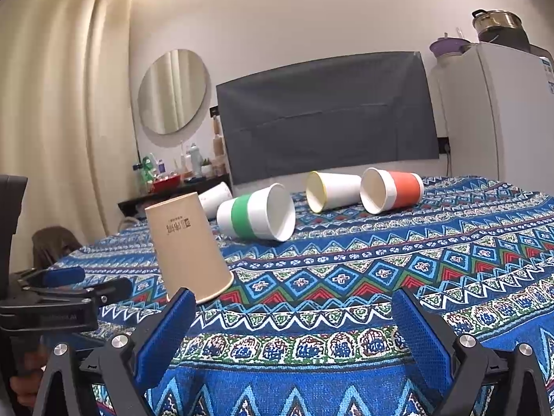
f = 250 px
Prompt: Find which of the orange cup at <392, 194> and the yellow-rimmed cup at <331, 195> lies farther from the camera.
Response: The yellow-rimmed cup.

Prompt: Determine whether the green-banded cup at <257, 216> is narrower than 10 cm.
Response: Yes.

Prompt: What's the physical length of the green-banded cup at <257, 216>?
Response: 10.8 cm.

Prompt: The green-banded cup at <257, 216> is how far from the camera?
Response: 29.2 cm.

